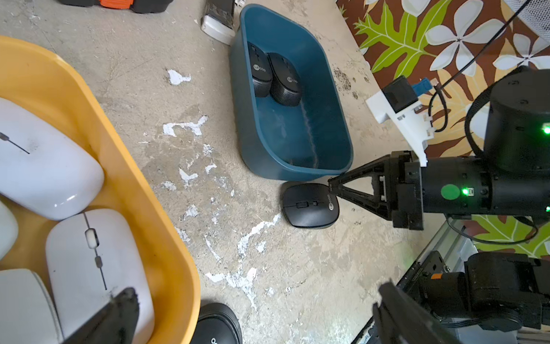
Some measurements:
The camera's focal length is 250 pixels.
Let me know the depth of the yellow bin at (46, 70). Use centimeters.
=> About 17.9 centimeters from the camera.
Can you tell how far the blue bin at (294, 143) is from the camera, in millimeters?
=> The depth is 394 millimeters.
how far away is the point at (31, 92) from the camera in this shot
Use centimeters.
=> The depth is 19.6 centimeters.
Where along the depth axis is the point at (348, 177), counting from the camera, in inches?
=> I'd say 12.3 inches.
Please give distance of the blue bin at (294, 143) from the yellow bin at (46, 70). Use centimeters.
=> Approximately 30.0 centimeters.
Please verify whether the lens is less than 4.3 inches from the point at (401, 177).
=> No
